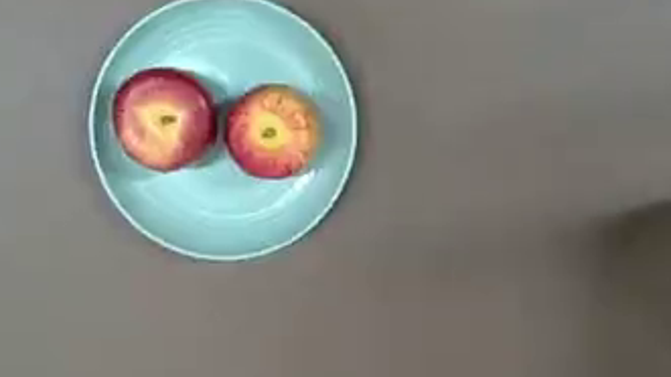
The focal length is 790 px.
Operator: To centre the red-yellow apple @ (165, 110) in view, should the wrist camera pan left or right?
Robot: Left.
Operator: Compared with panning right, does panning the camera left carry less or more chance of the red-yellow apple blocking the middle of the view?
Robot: More.
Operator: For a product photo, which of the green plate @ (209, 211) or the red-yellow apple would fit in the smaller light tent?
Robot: The red-yellow apple.
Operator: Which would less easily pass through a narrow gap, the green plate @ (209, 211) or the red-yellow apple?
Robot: The green plate.
